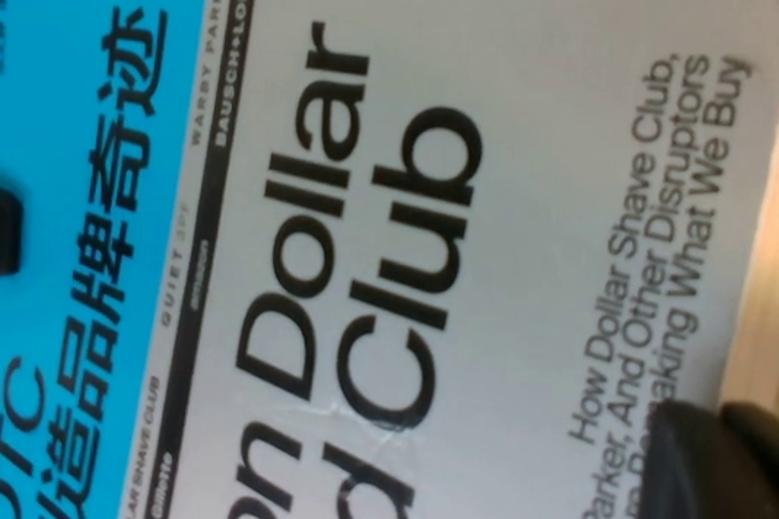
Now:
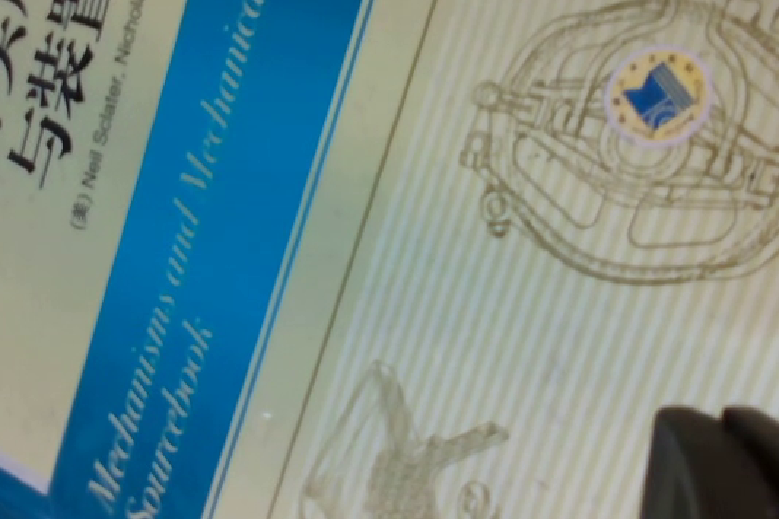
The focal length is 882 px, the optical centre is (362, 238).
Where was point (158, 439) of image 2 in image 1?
out of view
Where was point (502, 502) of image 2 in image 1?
out of view
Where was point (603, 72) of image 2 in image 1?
out of view
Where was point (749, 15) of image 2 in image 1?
out of view
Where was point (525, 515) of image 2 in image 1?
out of view
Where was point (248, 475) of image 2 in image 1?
out of view
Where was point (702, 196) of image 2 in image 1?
out of view
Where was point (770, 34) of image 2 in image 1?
out of view
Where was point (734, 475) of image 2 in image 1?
on the gripper
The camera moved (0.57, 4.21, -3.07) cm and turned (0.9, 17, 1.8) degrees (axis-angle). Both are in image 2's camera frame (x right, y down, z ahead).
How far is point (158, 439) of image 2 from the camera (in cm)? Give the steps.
In image 1: out of view, so can't triangulate
Depth by eye ≈ 20.2 cm
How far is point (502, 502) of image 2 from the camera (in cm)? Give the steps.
In image 1: out of view, so can't triangulate
Depth by eye ≈ 16.8 cm
